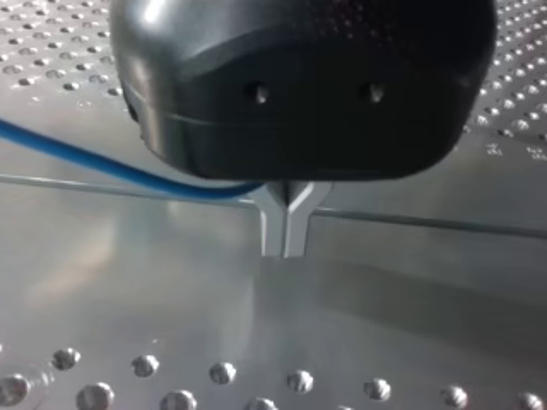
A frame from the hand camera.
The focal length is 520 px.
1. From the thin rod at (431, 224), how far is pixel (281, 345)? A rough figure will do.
Best guess: 8 cm.
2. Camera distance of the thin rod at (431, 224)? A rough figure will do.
The thin rod at (431, 224) sits about 19 cm away.
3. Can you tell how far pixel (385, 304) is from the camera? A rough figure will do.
Depth: 16 cm.
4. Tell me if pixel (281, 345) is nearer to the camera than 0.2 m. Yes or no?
yes
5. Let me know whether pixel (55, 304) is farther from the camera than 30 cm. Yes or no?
no
